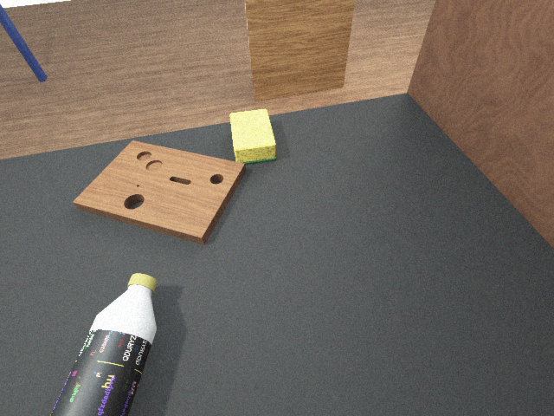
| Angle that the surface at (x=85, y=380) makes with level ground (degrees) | 0 |
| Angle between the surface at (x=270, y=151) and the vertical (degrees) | 0 |
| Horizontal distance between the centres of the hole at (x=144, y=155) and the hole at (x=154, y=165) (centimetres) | 3.5 |
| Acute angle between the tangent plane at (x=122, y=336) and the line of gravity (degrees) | 60 |
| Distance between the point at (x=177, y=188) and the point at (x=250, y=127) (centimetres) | 16.4 |
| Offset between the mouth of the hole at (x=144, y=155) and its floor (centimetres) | 0.8 |
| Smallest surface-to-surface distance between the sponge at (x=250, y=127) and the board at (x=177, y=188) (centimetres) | 0.8 |
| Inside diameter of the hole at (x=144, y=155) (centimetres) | 2.4 |
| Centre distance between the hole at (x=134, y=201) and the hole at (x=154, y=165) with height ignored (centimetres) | 7.8 |
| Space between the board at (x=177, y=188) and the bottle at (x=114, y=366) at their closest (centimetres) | 7.7 |
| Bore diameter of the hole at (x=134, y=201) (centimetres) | 3.0 |
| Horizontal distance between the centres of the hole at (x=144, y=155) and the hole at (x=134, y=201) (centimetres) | 10.4 |
